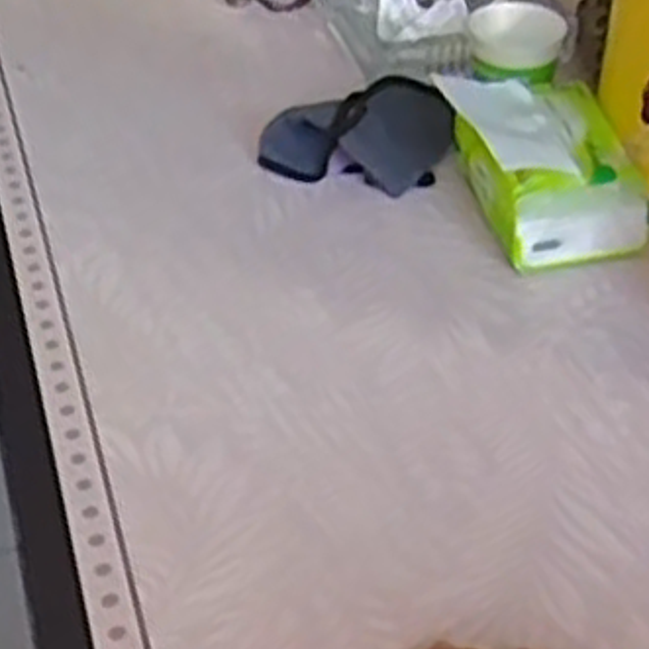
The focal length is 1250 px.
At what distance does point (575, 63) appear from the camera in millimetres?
1087

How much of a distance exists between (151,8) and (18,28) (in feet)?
0.428

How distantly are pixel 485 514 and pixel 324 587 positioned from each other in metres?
0.102

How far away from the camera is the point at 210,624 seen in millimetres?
614

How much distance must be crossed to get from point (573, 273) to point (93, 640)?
1.332ft

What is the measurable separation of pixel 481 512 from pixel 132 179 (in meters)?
0.413

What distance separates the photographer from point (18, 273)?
2.787ft

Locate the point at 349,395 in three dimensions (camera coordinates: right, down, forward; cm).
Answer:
(1.6, 4.3, 76.1)

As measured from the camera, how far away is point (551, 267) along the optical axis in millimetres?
841

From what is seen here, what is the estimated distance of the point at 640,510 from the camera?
2.202 ft

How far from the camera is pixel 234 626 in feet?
2.009

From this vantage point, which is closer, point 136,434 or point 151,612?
point 151,612

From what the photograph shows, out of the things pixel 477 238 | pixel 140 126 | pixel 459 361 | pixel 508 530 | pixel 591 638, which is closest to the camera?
pixel 591 638

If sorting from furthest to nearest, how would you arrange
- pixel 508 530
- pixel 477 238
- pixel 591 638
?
1. pixel 477 238
2. pixel 508 530
3. pixel 591 638

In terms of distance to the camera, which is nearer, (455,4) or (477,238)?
(477,238)

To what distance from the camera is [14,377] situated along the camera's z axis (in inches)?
29.94

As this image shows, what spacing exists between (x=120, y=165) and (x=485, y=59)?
29.7 cm

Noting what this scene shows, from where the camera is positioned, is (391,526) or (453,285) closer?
(391,526)

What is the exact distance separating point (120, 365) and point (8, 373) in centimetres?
6.6

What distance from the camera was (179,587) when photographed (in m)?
0.633

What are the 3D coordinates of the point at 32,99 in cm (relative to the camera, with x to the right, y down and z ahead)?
(-23.8, -18.5, 104.6)

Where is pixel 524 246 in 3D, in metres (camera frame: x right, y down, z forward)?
(0.135, -0.053, 0.834)

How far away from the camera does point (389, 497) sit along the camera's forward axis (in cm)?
69.3
